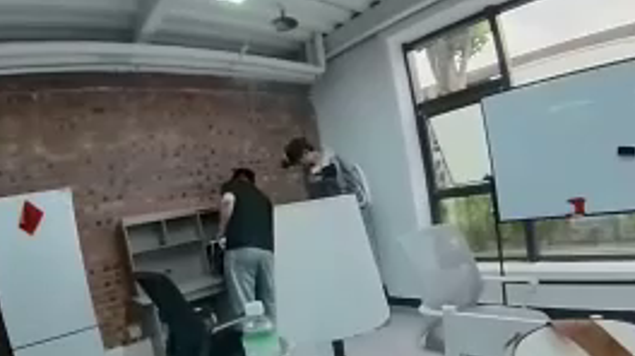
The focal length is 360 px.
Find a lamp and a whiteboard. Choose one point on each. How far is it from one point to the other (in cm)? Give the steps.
Lamp: pixel (330, 297), depth ≈ 45.2 cm
Whiteboard: pixel (592, 135), depth ≈ 189.3 cm
Gap across the image ≈ 168.3 cm
Depth gap = 189.3 − 45.2 = 144.1 cm
Total distance = √(gap across the image² + depth gap²) = √(168.3² + 144.1²) = 221.6 cm
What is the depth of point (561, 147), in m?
2.041
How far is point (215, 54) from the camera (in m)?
2.759
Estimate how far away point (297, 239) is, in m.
0.468
